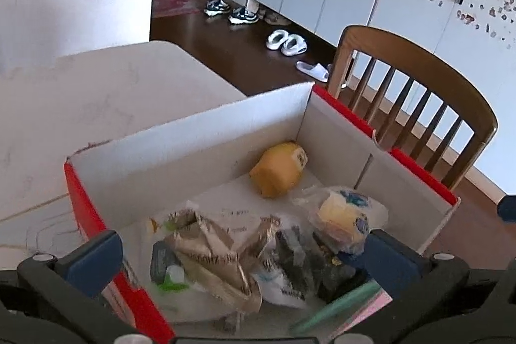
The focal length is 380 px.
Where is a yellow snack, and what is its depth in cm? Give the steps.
Position in the image: (277, 172)
Opposite edges: (255, 184), (305, 153)
Size in the image = √((305 - 255)² + (184 - 153)²) = 59 px
Physical size ≈ 6.4 cm
Depth = focal length × physical size / size in the image = 380 × 6.4 / 59 = 41.2 cm
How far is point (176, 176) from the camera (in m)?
0.360
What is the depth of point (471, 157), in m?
0.731
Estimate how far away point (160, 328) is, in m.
0.190
